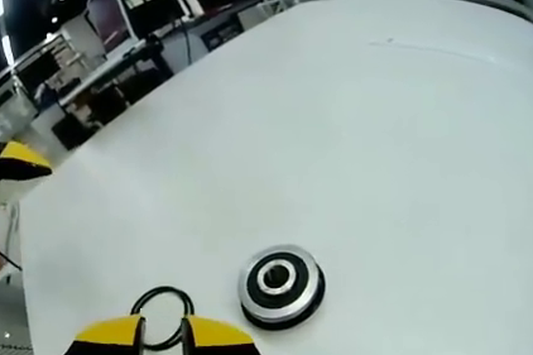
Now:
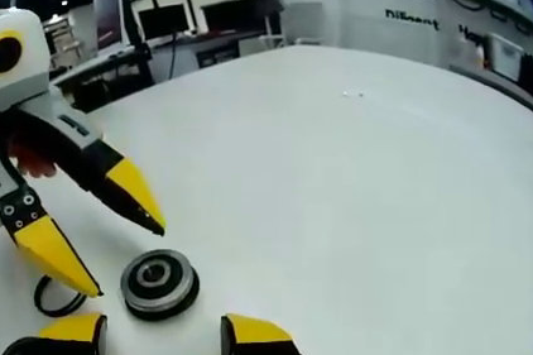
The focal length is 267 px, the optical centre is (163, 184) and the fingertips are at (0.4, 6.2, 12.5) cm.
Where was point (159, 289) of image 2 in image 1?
[284, 296]
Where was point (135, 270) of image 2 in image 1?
[255, 273]
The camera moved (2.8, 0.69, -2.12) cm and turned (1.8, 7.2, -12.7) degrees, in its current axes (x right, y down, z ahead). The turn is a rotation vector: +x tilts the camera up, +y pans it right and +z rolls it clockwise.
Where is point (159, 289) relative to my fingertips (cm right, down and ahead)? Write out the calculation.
Match in image 1: (284, 296)
Lens distortion: too large to triangulate
Depth ≈ 13.4 cm
Right of the camera ≈ -0.2 cm
Down from the camera ≈ 5.6 cm
Offset = (right, down, depth) - fingertips = (-0.2, 5.6, 13.4) - (0.4, 6.2, 12.5) = (-0.6, -0.6, 0.9) cm
Is that point where the fingertips would close? maybe
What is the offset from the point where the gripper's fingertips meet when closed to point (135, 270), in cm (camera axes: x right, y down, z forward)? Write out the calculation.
Match in image 1: (255, 273)
Lens distortion: too large to triangulate
Depth ≈ 14.8 cm
Right of the camera ≈ -1.6 cm
Down from the camera ≈ 5.0 cm
Offset = (right, down, depth) - fingertips = (-1.6, 5.0, 14.8) - (0.4, 6.2, 12.5) = (-2.0, -1.2, 2.3) cm
Is that point where the fingertips would close? no
